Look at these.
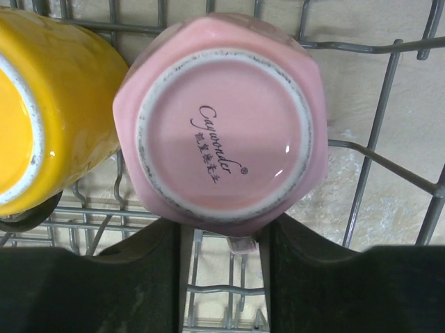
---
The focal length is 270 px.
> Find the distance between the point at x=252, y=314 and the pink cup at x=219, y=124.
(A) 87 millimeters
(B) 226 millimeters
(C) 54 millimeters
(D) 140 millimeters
B
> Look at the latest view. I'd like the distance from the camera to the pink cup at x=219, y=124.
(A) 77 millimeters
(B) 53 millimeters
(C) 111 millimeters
A
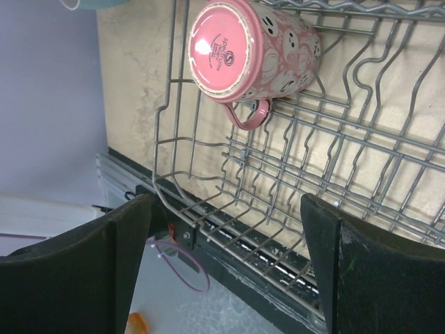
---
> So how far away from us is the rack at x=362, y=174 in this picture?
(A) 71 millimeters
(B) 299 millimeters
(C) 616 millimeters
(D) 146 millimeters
B
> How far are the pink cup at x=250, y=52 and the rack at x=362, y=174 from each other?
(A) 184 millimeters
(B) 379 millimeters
A
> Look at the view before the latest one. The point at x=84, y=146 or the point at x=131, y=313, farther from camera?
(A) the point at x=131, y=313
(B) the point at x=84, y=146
B
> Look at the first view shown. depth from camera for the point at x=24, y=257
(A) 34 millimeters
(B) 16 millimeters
A
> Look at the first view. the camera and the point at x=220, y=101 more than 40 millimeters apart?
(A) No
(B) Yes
B
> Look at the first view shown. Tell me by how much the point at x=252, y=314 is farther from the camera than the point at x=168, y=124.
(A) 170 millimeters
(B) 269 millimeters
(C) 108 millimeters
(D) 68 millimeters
A
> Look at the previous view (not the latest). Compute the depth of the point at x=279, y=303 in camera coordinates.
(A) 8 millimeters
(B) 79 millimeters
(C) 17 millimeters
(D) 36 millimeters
B
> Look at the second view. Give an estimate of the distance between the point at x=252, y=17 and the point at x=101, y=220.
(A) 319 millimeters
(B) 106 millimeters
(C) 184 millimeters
C
